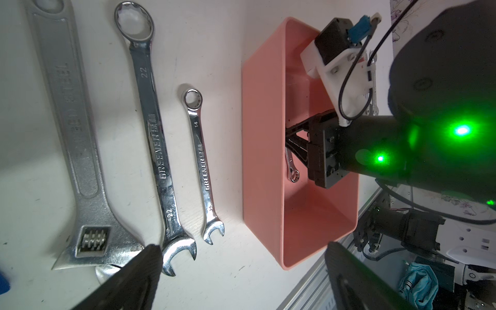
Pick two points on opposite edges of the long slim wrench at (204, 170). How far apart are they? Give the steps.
Physical span ≈ 16.2 cm
Edges: (192, 88), (213, 230)
Span in the image = √((213 − 192)² + (230 − 88)²) = 144 px
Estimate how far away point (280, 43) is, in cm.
15.6
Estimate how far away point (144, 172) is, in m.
0.18
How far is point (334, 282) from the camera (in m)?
0.09
